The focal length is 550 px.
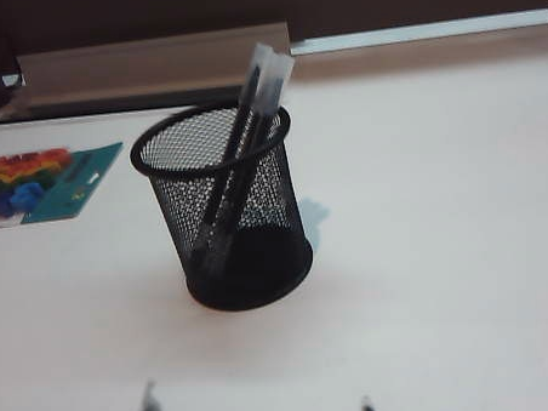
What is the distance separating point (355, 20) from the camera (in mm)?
665

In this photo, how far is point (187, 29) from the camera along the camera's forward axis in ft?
2.338

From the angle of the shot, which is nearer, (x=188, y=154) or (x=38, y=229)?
(x=188, y=154)

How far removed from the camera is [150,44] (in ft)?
2.300

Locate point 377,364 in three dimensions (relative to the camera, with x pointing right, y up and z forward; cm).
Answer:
(5.2, -8.0, 27.6)

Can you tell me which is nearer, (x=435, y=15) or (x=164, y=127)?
(x=164, y=127)

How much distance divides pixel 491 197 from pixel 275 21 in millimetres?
410

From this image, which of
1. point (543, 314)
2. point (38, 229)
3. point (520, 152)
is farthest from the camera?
point (38, 229)

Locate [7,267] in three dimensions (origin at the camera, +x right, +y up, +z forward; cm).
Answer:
(-19.6, -4.6, 42.5)

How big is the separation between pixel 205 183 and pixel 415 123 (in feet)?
0.894

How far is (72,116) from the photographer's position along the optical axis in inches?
26.82

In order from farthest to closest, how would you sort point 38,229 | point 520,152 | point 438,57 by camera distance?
point 438,57
point 38,229
point 520,152

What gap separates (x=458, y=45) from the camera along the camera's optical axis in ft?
2.085

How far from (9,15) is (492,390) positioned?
74.7 cm

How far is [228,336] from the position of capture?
31.6 cm

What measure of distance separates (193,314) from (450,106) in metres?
0.315

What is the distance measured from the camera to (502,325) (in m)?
0.280

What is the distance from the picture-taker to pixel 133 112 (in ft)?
2.145

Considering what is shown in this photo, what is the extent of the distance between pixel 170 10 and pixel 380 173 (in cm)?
41.0

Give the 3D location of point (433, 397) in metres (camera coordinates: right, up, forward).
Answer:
(0.074, -0.089, 0.254)

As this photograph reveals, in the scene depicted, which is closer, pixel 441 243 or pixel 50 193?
pixel 441 243

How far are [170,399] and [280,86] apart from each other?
17.6 cm

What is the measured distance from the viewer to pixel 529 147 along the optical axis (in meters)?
0.417
